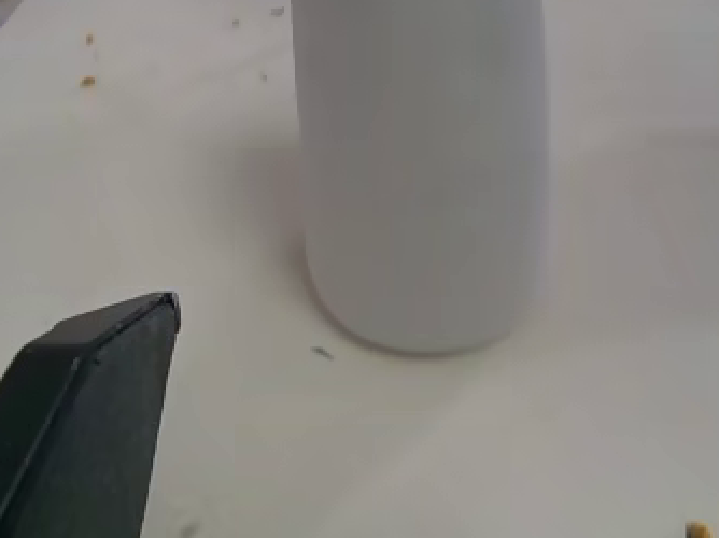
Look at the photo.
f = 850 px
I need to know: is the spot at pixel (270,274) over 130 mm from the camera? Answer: yep
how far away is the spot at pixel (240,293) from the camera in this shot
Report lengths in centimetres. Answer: 29.5 cm
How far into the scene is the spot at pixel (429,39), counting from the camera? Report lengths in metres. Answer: 0.194 m
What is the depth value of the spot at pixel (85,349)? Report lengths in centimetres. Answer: 7.9 cm
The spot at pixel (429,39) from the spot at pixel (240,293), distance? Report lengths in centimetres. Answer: 13.1 cm
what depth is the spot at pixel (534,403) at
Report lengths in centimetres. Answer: 25.5 cm
